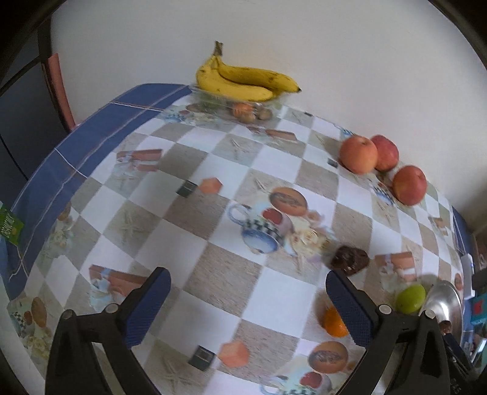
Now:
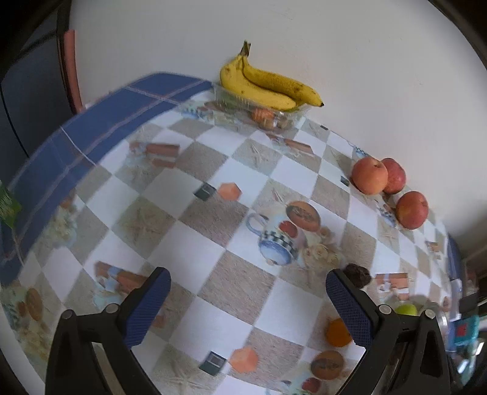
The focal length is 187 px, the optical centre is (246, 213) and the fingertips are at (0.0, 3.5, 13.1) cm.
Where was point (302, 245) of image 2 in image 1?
[289, 231]
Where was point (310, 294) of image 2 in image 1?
[301, 282]
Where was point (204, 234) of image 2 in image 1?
[187, 229]
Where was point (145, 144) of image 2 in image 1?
[131, 152]
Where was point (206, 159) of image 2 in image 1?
[187, 158]
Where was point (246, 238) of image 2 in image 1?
[228, 229]
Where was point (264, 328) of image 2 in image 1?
[252, 320]
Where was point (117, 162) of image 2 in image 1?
[106, 172]
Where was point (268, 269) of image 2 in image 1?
[253, 258]
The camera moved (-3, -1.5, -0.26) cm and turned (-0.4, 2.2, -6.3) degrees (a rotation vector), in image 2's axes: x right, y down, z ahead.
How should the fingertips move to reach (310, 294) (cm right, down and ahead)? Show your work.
Same point in image 1: (301, 282)
Lens distortion: too large to triangulate
Depth ≈ 19.5 cm
Right of the camera ≈ 7.4 cm
Down from the camera ≈ 9.5 cm
Offset = (right, down, depth) − fingertips = (7.4, 9.5, 19.5) − (0.0, 3.5, 13.1) = (7.4, 6.0, 6.4) cm
If I closed now, would that point be between the fingertips? no
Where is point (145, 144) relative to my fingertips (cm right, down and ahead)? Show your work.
Same point in image 1: (131, 152)
Lens distortion: too large to triangulate
Depth ≈ 25.7 cm
Right of the camera ≈ -16.3 cm
Down from the camera ≈ -11.2 cm
Offset = (right, down, depth) − fingertips = (-16.3, -11.2, 25.7) − (0.0, 3.5, 13.1) = (-16.3, -14.7, 12.6) cm
If I closed now, would that point be between the fingertips? no
